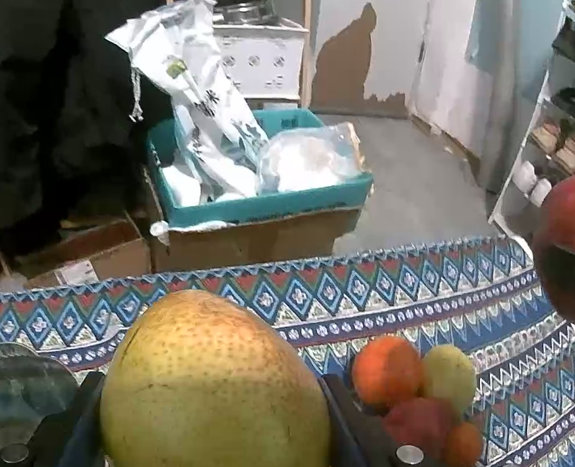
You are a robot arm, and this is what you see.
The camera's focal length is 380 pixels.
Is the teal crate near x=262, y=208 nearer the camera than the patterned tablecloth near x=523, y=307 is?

no

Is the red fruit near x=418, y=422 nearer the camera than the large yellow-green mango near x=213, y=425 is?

no

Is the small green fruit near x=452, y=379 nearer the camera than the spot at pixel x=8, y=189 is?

yes

